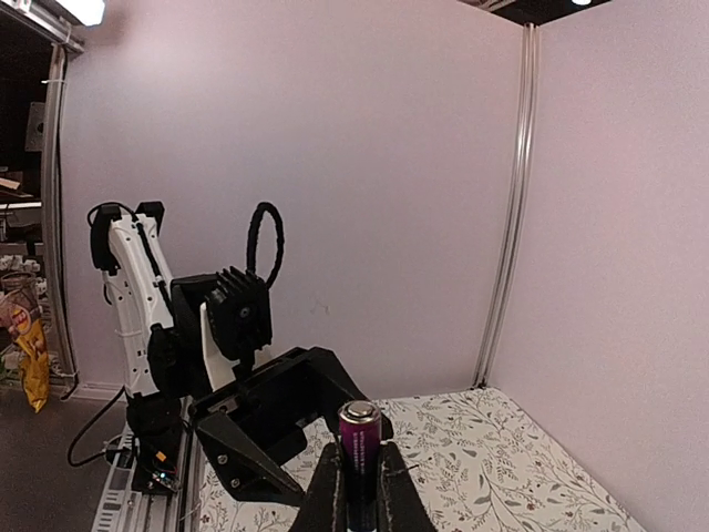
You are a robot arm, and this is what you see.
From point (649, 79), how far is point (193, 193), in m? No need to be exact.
~0.88 m
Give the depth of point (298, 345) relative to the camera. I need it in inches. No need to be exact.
~32 in
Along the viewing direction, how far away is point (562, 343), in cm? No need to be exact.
~71 cm
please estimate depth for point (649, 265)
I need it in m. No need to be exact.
~0.52 m
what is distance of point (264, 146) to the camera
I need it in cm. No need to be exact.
~68 cm
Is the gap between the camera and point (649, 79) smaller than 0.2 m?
no
